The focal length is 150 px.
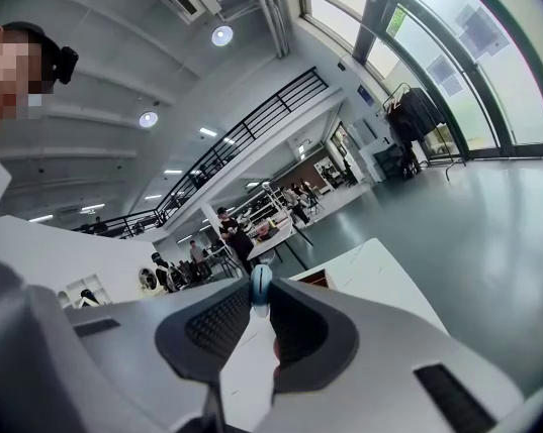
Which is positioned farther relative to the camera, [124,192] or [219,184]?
[124,192]

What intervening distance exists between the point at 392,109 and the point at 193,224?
7.650 metres

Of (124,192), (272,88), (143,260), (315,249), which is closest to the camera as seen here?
(315,249)

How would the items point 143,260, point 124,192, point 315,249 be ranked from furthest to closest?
point 124,192 > point 143,260 > point 315,249

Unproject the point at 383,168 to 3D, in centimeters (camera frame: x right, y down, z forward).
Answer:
(283.0, -117.7, 326.7)

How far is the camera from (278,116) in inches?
156.45

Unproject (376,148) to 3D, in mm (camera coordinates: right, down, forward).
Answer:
(2619, -1632, 3176)

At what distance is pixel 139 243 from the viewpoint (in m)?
3.297

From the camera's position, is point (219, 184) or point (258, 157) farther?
point (219, 184)

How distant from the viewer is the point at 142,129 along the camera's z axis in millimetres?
4035

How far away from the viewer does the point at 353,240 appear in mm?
2275

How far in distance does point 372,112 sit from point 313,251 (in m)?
3.367

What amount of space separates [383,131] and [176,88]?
20.191 feet

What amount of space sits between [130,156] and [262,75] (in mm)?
5799

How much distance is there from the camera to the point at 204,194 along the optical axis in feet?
15.770

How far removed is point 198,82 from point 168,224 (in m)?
5.560

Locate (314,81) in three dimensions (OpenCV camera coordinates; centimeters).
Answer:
(128.5, -380.0, 334.6)

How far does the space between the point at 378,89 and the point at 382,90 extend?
0.090 m

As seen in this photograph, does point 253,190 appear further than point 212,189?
Yes

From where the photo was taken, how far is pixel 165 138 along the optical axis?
463.6 cm

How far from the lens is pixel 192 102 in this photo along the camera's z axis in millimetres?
4053

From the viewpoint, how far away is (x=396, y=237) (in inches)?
62.83

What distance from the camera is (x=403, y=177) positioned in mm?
2627
